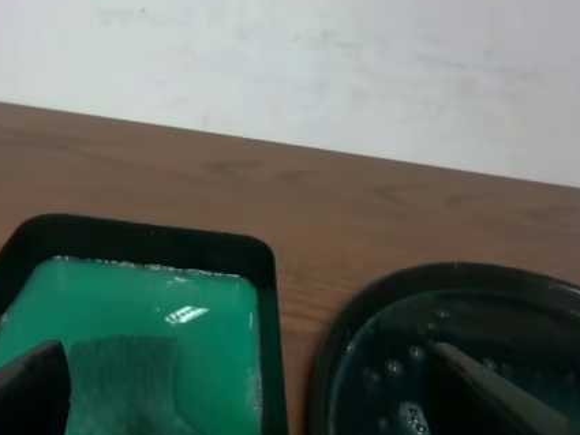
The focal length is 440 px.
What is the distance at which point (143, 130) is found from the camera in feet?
1.86

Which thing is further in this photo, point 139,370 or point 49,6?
point 49,6

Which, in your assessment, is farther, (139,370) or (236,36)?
(236,36)

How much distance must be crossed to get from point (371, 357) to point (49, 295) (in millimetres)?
228

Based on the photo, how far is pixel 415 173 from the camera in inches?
23.83

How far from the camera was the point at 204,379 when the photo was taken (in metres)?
0.27

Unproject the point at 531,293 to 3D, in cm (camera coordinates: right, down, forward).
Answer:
(20.8, 6.6, 40.6)

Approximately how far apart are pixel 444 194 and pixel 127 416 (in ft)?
1.52

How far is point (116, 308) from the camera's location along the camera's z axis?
0.30m

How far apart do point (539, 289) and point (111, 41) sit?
0.53m

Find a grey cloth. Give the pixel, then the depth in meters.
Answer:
(127, 386), 0.231 meters

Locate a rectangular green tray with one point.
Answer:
(148,229)

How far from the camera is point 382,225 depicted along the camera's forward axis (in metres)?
0.48

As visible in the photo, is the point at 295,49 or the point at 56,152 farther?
the point at 295,49

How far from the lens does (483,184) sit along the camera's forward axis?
61.9 cm

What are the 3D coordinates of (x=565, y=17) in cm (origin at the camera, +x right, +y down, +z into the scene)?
(32.3, -23.7, 54.7)

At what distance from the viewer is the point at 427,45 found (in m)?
0.55

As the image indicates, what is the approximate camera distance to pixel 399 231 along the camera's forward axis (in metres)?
0.48

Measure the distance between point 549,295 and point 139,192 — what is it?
15.36 inches
